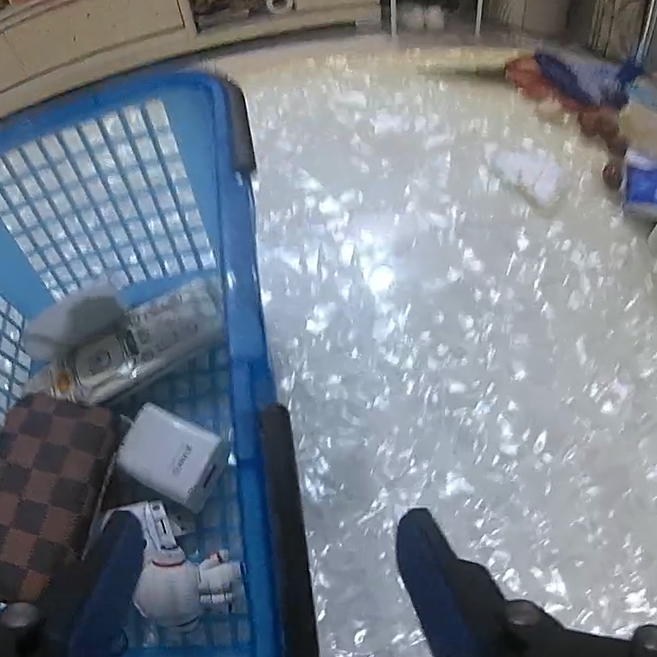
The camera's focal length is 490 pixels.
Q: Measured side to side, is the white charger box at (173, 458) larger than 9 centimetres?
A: No.
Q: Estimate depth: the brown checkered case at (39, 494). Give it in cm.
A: The depth is 19.7 centimetres.
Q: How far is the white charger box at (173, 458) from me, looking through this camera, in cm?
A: It's about 22.4 centimetres away.
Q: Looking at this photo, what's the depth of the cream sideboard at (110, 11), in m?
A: It's 1.081 metres away.
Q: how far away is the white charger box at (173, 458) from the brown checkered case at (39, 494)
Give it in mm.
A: About 65 millimetres.
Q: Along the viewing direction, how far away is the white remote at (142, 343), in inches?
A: Roughly 10.0 inches.
